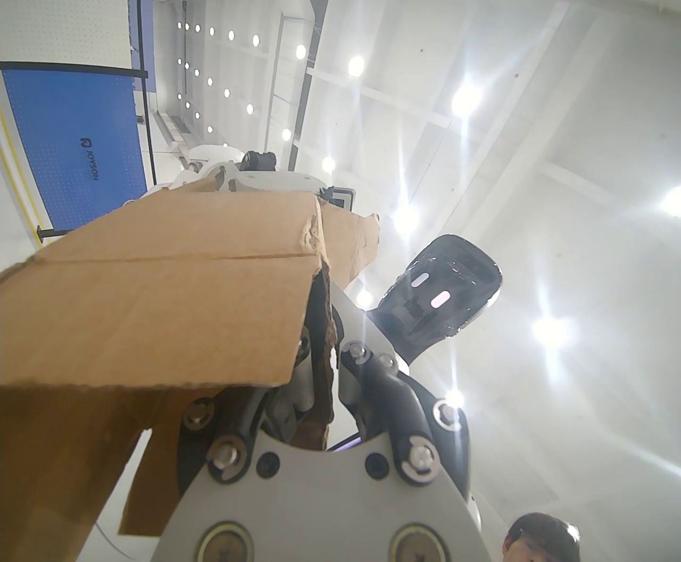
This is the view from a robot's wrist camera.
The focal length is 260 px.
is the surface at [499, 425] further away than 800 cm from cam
no
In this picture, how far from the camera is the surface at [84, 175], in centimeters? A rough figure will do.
~217 cm
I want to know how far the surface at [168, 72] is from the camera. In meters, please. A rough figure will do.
~6.38 m
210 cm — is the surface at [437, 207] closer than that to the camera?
no
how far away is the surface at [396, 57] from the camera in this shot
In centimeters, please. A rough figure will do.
~369 cm
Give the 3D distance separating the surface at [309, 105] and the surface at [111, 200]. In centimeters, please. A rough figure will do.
~429 cm
